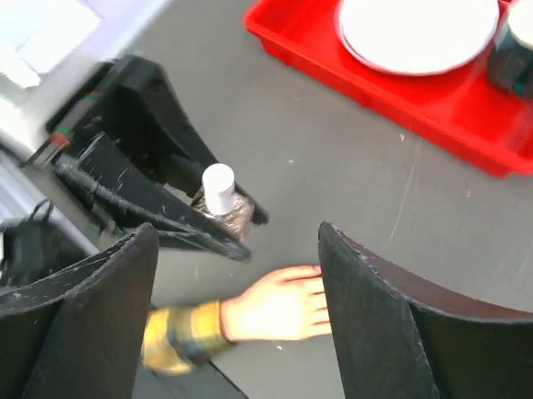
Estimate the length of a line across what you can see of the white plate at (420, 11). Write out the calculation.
Actual span ≈ 21.8 cm
Opposite edges: (336, 16), (498, 16)
Span in pixels = 498 − 336 = 162 px
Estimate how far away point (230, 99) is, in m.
0.598
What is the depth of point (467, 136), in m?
0.414
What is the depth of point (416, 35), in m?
0.529
